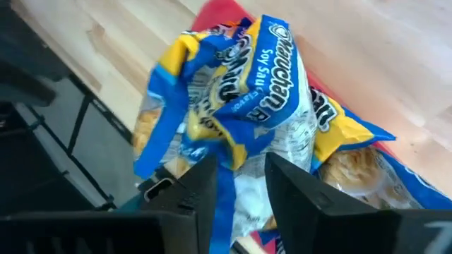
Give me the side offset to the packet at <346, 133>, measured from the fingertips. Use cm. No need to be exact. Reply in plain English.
My estimate is 5 centimetres to the right.
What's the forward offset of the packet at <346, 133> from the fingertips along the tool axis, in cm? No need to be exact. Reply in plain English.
1 centimetre forward.
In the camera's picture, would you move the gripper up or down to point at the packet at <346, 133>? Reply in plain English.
Head up to aim at the packet at <346, 133>.
